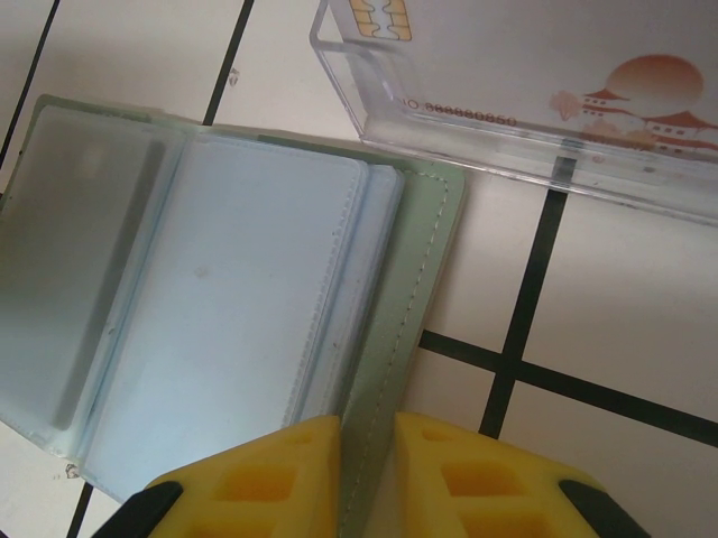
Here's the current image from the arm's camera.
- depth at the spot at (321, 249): 0.10 m
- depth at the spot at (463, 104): 0.09 m
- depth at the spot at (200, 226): 0.11 m
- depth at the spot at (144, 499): 0.06 m
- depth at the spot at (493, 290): 0.09 m
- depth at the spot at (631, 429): 0.08 m
